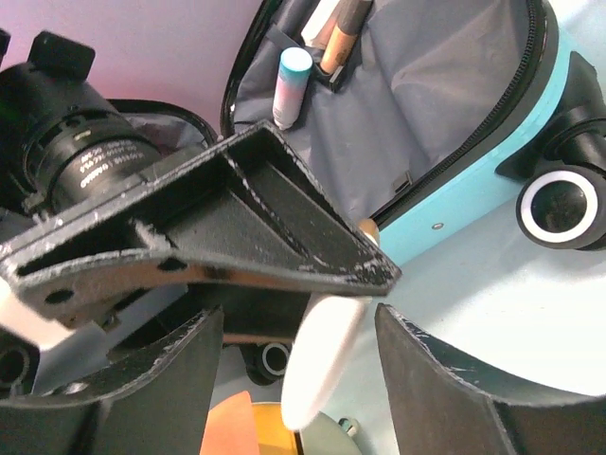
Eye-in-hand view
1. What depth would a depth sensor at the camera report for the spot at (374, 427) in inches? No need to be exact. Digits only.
16
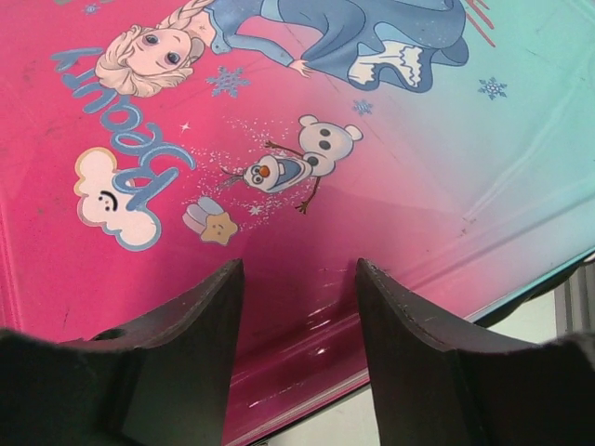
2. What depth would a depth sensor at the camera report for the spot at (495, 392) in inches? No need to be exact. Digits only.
2
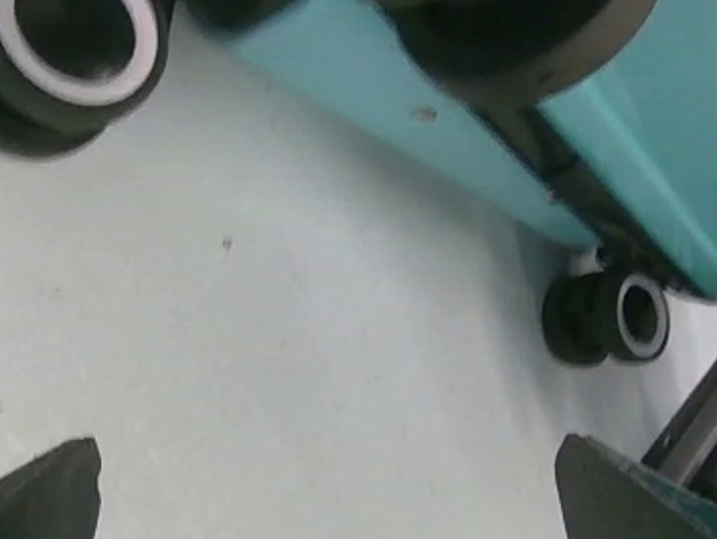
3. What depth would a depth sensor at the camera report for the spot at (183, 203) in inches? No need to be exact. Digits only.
11
